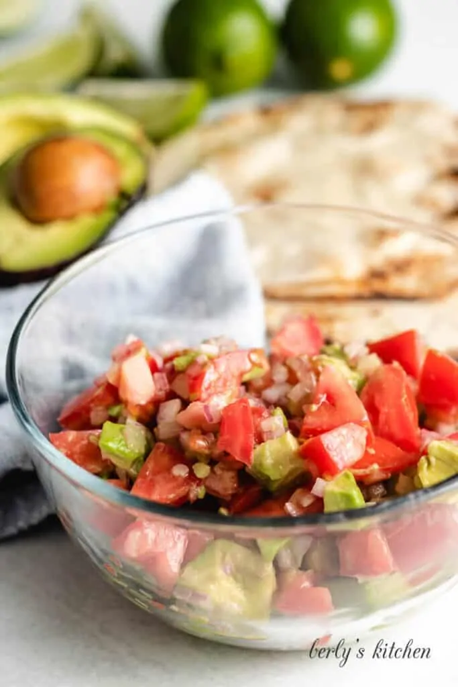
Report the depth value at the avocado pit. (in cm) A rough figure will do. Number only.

51

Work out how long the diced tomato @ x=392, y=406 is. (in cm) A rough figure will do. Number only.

2

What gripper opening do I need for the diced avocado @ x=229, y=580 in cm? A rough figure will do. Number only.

2

